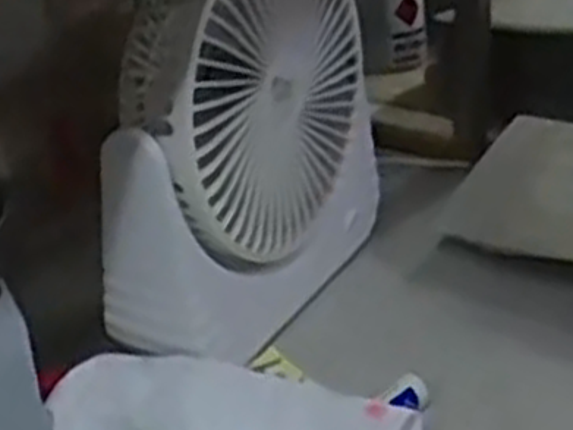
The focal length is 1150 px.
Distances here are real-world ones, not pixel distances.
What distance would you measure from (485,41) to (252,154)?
0.251 meters

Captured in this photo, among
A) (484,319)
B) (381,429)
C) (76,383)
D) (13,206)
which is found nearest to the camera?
(381,429)

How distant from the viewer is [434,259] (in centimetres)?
67.7

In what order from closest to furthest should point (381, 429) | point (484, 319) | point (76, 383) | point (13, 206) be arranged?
point (381, 429)
point (76, 383)
point (484, 319)
point (13, 206)

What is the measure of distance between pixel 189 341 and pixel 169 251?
46 millimetres

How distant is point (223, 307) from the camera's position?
0.558 metres

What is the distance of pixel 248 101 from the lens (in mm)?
551

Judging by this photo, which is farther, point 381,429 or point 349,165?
point 349,165

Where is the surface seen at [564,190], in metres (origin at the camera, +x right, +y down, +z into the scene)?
(0.154, -0.014, 0.645)

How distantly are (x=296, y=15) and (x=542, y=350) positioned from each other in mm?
209

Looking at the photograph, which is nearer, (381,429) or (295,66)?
(381,429)

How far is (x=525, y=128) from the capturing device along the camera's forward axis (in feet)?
2.338

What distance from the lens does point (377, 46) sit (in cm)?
96.6

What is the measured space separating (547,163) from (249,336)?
8.62 inches

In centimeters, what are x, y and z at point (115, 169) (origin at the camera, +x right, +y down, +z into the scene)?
(-7.8, -2.1, 52.1)

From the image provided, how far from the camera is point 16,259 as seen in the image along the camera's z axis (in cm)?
70.5

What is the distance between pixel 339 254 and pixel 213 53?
0.166 m

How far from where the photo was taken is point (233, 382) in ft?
1.726

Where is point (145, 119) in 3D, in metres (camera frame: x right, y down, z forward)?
(-0.064, -0.043, 0.517)

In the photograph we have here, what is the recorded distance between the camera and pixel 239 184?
0.548 meters

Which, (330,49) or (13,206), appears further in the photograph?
(13,206)

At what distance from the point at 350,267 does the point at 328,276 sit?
0.071 feet

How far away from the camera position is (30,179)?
0.697 m
